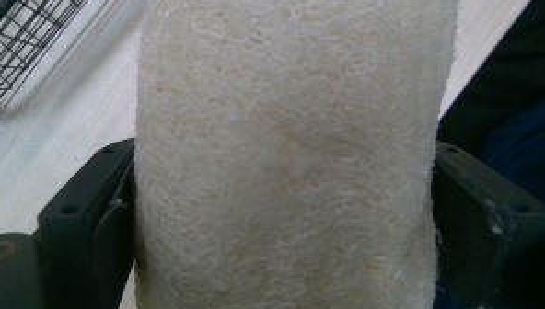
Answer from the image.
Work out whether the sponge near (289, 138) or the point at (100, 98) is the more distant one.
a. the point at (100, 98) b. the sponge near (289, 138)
a
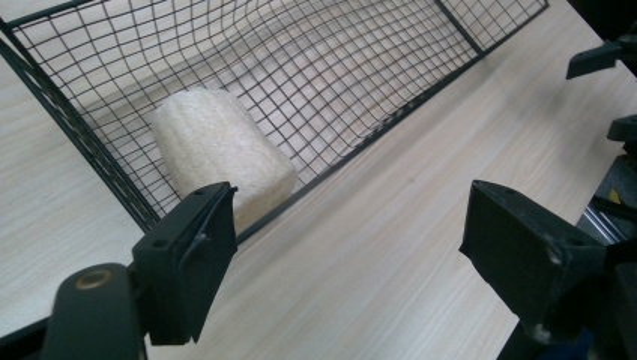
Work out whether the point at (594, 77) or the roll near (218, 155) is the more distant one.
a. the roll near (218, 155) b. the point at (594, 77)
b
